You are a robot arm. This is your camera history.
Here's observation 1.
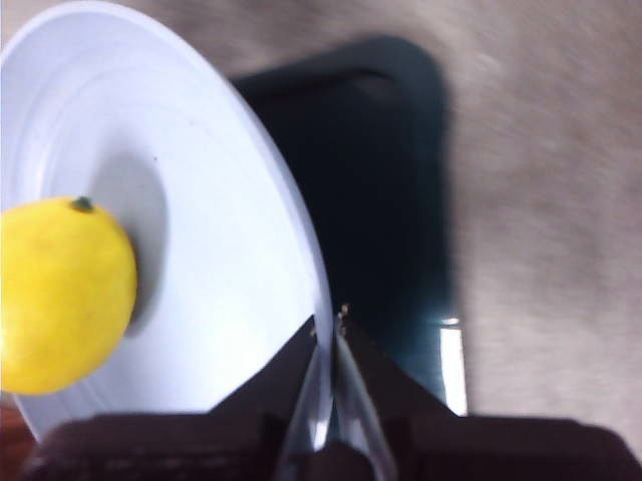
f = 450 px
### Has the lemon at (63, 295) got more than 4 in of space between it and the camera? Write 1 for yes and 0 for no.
1

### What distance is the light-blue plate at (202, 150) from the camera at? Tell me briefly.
About 6.2 in.

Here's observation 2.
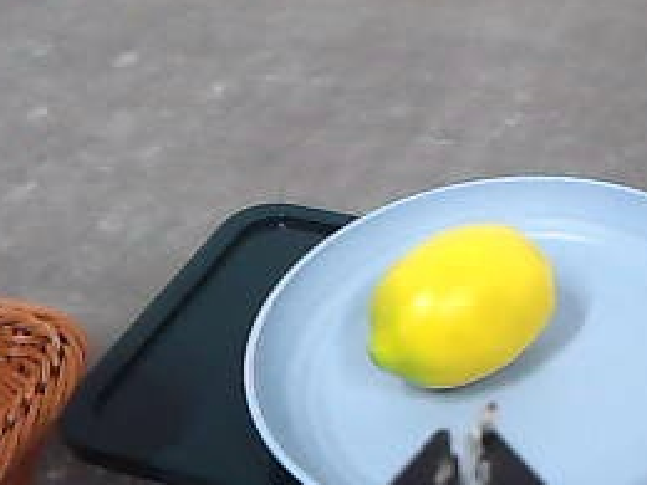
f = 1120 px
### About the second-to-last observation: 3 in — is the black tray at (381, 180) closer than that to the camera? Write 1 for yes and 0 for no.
0

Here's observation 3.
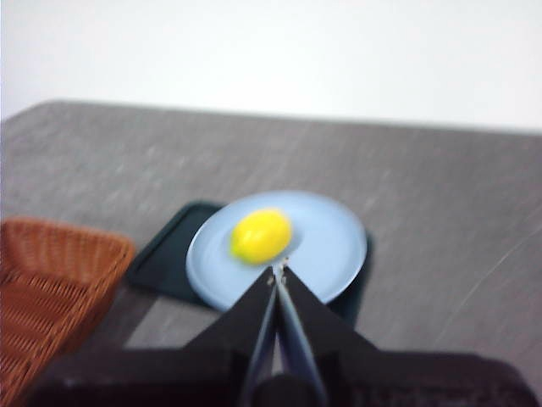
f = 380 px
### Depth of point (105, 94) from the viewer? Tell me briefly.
Roughly 35.8 in from the viewpoint.

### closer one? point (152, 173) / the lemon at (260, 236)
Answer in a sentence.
The lemon at (260, 236) is in front.

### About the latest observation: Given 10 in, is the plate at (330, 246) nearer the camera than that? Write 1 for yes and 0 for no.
0

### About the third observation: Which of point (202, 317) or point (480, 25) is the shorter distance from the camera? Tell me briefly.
Going with point (202, 317).

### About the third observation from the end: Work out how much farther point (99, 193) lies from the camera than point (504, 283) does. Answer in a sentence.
Depth difference is 2.0 in.

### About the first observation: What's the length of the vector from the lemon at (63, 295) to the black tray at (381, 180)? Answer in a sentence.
The distance is about 4.9 in.

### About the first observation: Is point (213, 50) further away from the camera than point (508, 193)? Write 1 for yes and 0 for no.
1

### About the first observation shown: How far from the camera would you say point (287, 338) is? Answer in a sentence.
It's 6.0 in away.

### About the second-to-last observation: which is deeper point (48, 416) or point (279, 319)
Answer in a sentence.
I think point (279, 319).

